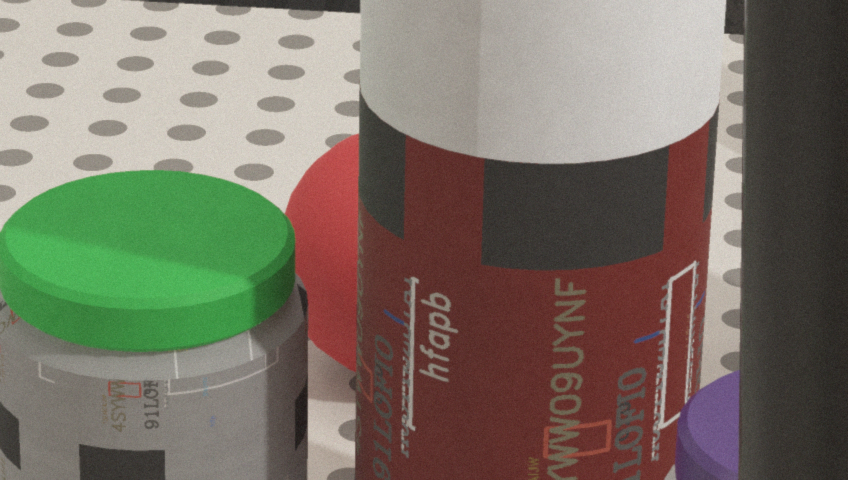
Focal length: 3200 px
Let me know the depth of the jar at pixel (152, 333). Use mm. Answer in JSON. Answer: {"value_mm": 778}
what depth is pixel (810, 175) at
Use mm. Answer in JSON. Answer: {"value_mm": 483}
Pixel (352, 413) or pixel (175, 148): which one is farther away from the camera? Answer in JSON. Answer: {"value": "pixel (175, 148)"}
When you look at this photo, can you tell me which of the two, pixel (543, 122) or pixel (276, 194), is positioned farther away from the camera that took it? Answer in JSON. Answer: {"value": "pixel (276, 194)"}
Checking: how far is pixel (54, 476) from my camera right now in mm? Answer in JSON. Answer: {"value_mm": 800}
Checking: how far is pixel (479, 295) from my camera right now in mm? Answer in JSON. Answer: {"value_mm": 762}
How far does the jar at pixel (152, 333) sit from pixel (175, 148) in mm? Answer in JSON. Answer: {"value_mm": 331}
